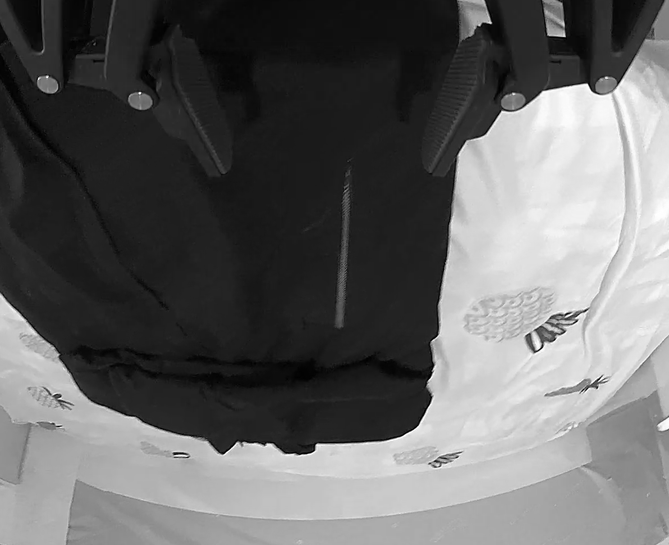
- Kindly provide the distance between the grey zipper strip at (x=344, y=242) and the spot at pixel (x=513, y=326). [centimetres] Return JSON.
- {"answer_cm": 25.5}
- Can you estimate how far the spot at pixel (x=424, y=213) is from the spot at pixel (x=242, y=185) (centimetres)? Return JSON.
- {"answer_cm": 11.1}
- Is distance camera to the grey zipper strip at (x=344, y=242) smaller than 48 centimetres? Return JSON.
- {"answer": true}
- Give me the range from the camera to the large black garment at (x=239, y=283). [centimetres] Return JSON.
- {"answer_cm": 24.7}
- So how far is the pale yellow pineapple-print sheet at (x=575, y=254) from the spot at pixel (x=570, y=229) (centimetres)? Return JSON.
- {"answer_cm": 4.1}
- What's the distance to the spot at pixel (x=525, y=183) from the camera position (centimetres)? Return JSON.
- {"answer_cm": 21.4}
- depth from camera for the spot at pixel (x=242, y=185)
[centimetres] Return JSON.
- {"answer_cm": 18.8}
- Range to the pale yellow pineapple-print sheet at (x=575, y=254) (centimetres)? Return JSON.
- {"answer_cm": 26.8}
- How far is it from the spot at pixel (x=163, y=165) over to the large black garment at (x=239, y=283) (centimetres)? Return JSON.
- {"answer_cm": 10.6}
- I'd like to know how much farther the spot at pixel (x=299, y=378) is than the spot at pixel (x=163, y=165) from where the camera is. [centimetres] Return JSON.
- {"answer_cm": 19.2}
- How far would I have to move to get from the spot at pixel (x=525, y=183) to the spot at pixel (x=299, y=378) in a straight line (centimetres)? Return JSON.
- {"answer_cm": 28.8}
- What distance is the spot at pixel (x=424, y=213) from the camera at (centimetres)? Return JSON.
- {"answer_cm": 20.9}
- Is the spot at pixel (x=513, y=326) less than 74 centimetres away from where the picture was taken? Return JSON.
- {"answer": true}
